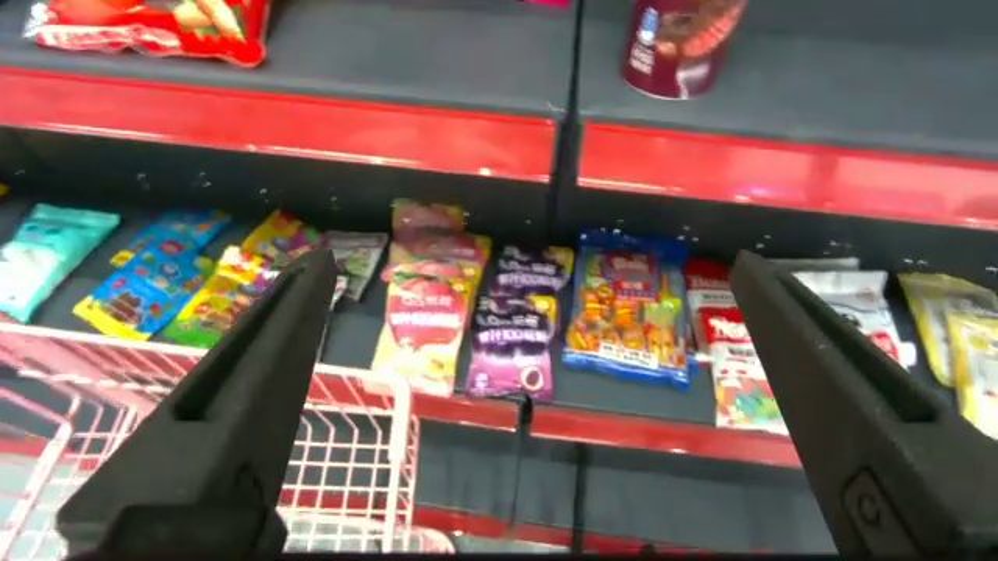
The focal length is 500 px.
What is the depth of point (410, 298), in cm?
68.1
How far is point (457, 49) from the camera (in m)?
0.364
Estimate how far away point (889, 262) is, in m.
0.778
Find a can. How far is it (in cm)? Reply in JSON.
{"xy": [680, 30], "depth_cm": 29.3}
